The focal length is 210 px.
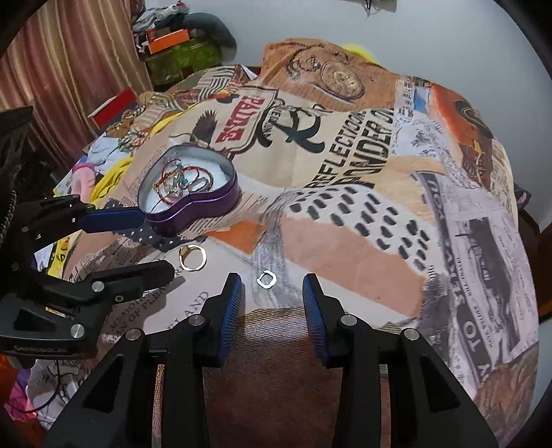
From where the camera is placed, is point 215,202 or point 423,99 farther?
point 423,99

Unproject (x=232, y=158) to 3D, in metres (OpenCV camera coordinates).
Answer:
(-0.047, -0.087, 0.255)

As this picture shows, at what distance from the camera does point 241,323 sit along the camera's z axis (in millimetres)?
114

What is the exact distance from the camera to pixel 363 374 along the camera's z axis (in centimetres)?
4.9

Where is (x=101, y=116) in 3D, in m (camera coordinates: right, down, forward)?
(-0.884, -0.586, 0.742)

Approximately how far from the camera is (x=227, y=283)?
11.0 centimetres

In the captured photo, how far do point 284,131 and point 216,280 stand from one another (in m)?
0.206

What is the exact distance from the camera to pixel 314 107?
418mm

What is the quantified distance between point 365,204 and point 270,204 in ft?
0.273

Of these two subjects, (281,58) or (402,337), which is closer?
(402,337)

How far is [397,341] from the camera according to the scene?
0.065 metres

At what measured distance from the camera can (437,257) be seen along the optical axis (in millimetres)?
130

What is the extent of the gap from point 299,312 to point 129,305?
0.111 metres

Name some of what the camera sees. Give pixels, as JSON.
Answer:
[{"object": "small silver ring", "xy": [266, 278]}]

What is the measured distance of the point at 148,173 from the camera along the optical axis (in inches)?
7.70

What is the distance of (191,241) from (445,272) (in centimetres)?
20.6

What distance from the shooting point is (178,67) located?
1058 millimetres

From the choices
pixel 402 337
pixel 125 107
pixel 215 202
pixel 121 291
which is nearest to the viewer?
pixel 402 337
